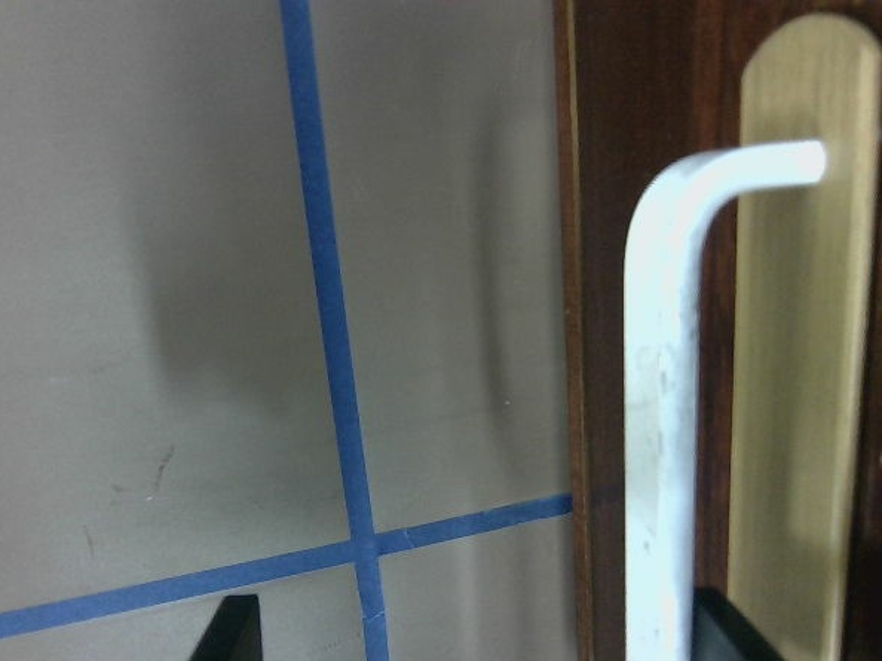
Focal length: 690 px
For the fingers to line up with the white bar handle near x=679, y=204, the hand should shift 4.1 centimetres right.
